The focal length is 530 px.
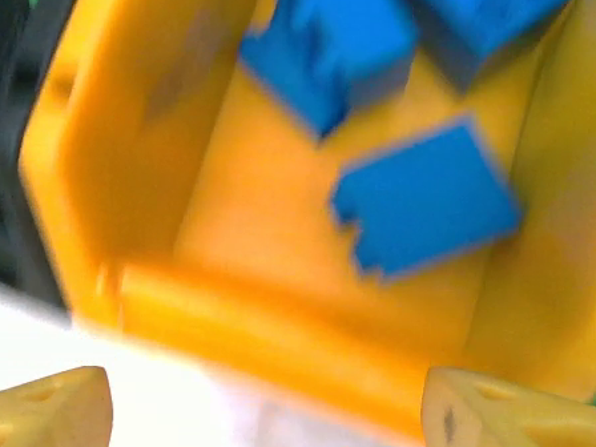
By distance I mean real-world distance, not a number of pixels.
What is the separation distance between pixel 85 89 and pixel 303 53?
7.0 centimetres

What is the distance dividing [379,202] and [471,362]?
54mm

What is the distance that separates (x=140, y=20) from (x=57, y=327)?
11.8 centimetres

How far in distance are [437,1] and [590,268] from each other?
0.265 ft

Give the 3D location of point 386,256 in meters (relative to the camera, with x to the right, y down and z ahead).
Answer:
(0.023, 0.008, 0.138)

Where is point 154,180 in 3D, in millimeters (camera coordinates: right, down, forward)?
(-41, -12, 147)

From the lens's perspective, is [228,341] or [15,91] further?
[228,341]

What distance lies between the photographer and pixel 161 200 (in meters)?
0.155

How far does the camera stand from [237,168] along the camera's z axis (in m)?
0.178

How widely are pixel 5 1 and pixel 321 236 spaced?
0.518ft

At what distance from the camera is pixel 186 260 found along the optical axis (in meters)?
0.173

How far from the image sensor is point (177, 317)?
0.432 ft

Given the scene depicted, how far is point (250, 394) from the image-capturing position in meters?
0.173

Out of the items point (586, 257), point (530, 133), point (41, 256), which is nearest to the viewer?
point (586, 257)

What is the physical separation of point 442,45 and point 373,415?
0.347ft

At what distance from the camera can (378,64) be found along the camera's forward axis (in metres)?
0.134

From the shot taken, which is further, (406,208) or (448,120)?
(448,120)

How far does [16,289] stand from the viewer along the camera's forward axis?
14.9cm

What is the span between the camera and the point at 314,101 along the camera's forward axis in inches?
6.30

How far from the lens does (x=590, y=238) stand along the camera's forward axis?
101mm

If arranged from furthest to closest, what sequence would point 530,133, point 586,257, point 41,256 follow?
1. point 530,133
2. point 41,256
3. point 586,257

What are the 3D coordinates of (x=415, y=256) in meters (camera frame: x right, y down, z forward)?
(0.030, 0.008, 0.137)

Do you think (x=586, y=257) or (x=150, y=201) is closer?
(x=586, y=257)
